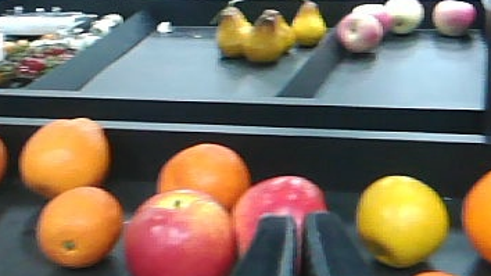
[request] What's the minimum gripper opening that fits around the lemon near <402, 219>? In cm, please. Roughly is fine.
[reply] 8 centimeters
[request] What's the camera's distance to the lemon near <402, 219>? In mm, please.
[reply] 612 millimeters
